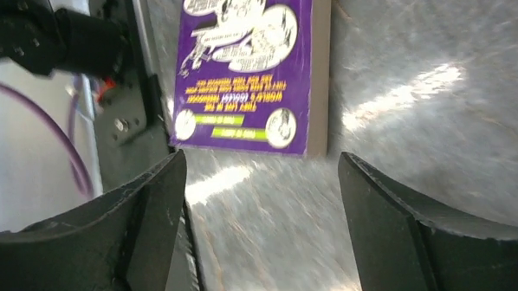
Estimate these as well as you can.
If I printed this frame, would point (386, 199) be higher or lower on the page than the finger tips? lower
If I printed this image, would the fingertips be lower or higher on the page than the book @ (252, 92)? lower
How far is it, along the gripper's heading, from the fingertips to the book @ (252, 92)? 0.079 m
